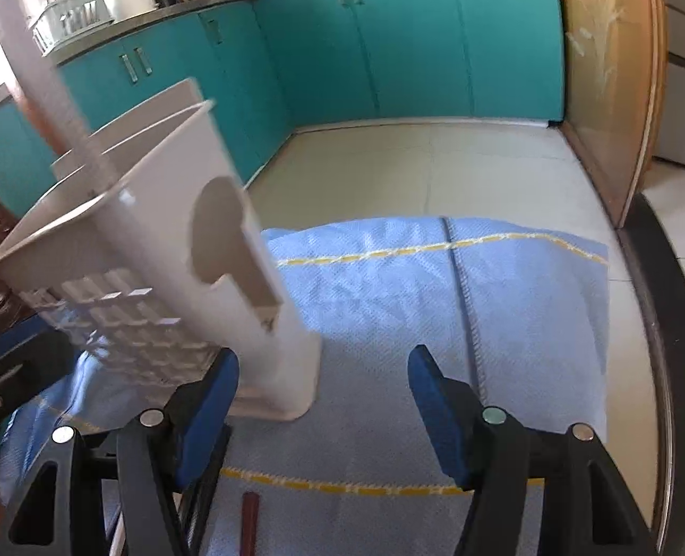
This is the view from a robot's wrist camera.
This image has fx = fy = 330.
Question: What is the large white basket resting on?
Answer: It is resting on a blue cloth with yellow stripes.

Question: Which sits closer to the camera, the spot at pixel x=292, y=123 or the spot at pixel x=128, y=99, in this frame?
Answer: The spot at pixel x=128, y=99 is in front.

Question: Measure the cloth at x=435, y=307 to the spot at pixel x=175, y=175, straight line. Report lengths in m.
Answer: I get 0.158 meters.

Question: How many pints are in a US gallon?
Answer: There are eight pints in a US gallon.

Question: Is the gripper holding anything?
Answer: No, there is nothing between the gripper's fingers.

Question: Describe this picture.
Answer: A two-fingered gripper is over a blue cloth with a white plastic basket on it, with teal cabinets and a pale tiled floor in the background.

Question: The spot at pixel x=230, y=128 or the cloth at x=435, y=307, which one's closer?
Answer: Pretty sure it's the cloth at x=435, y=307.

